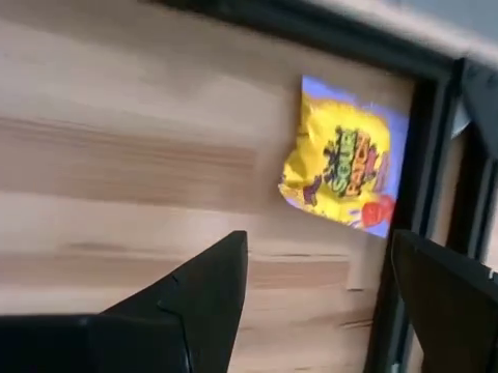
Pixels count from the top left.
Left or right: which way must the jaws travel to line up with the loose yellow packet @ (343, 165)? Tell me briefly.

Hmm, right.

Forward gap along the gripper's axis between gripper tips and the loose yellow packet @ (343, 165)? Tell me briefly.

3.8in from the fingertips.

